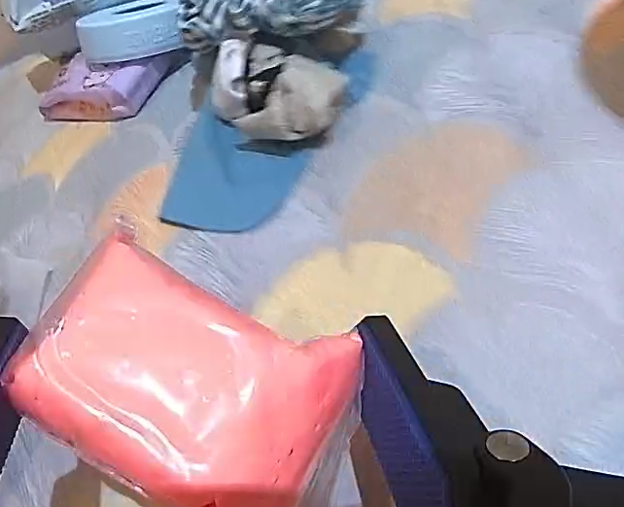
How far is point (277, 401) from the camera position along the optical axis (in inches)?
3.90

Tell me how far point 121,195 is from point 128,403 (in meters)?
0.152

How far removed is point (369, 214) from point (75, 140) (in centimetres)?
17.4

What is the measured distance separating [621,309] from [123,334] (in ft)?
0.355

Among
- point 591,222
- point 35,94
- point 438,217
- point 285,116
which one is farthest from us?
point 35,94

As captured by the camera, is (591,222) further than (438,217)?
No

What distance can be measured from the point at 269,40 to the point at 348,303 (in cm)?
10.8

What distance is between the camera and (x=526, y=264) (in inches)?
5.70

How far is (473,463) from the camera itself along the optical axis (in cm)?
8.0

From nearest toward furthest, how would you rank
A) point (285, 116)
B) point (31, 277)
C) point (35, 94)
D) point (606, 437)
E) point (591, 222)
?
point (606, 437)
point (591, 222)
point (285, 116)
point (31, 277)
point (35, 94)

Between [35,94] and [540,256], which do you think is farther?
[35,94]

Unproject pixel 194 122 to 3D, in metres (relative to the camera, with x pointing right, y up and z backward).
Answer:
(-0.048, 0.054, -0.240)

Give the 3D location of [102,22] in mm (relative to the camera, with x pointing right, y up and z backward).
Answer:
(-95, 106, -249)

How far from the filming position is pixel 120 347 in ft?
0.324

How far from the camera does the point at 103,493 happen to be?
0.150 meters

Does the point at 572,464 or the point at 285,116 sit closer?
the point at 572,464

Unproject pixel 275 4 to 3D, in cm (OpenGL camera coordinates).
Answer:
(-1.1, 8.9, -20.2)

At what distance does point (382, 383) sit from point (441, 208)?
77 mm

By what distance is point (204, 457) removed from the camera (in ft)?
0.304

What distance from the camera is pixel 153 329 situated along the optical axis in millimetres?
101

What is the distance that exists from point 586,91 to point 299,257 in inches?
4.02

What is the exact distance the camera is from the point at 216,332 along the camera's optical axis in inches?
4.02

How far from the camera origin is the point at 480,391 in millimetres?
131
